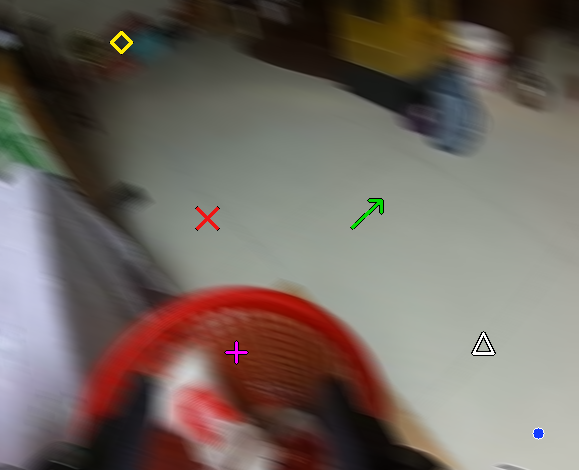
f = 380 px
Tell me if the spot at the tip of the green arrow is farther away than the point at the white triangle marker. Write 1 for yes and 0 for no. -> 1
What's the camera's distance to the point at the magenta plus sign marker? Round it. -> That's 31 cm.
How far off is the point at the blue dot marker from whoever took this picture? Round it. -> The point at the blue dot marker sits about 77 cm away.
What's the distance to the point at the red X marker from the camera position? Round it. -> 156 cm from the camera.
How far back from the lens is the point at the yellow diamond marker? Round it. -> Roughly 351 cm from the viewpoint.
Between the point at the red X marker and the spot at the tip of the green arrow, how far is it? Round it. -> Estimated: 71 cm.
